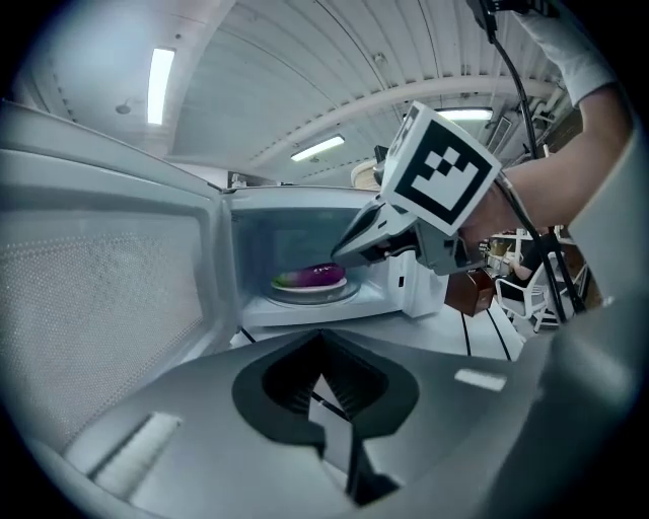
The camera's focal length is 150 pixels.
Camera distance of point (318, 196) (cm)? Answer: 22.9 centimetres
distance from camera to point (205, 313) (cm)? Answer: 16.0 centimetres
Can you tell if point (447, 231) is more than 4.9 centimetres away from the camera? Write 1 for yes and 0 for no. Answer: 1
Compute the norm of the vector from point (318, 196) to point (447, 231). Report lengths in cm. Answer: 18.4 centimetres
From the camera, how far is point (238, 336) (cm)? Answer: 24.3 centimetres
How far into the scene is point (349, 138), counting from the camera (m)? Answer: 2.597 metres
